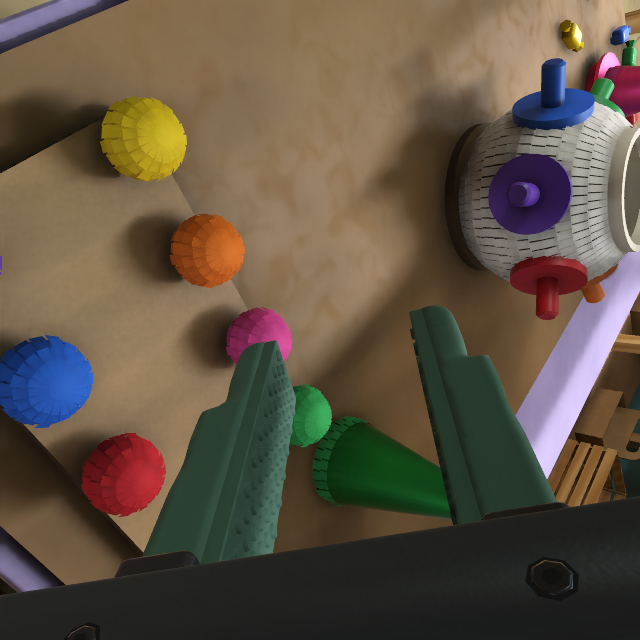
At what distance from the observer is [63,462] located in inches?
9.42

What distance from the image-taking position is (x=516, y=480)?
0.271 ft

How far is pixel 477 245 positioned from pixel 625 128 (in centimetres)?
13.1

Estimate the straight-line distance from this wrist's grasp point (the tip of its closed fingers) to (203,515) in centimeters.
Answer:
6.9

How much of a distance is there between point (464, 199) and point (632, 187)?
5.60 inches

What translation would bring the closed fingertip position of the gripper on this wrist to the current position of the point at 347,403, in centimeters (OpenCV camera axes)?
(1.1, 4.9, 24.1)

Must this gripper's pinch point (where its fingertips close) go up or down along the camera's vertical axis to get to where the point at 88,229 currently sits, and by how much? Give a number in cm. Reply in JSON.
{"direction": "up", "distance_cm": 4.8}

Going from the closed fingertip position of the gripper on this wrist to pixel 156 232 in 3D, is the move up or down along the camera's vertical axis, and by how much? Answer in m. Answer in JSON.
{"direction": "up", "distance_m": 0.051}

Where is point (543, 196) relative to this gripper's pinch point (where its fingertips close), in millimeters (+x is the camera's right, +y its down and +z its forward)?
(148, -96, 238)

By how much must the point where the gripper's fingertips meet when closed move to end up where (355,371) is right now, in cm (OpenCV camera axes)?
(1.7, 2.6, 24.4)

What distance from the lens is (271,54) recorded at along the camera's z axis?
0.318 meters

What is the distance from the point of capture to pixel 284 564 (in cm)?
6.4

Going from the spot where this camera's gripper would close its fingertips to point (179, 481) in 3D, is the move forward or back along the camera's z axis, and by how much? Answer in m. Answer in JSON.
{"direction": "back", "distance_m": 0.048}

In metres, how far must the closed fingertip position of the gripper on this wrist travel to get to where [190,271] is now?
0.122

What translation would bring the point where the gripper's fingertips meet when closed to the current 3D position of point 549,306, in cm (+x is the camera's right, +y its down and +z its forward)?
(16.3, -2.0, 26.5)

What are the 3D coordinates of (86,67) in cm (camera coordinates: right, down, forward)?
(-10.3, -11.1, 24.6)

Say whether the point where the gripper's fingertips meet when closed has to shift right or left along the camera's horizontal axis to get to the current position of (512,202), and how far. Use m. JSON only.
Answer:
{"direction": "right", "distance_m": 0.120}

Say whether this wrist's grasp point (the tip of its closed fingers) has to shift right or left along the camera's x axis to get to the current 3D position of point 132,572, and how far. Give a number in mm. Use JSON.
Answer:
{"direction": "left", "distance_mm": 36}

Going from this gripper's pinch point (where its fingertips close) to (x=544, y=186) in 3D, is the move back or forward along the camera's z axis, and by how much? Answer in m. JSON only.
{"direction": "forward", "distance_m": 0.236}

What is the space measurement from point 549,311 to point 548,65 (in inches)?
6.82
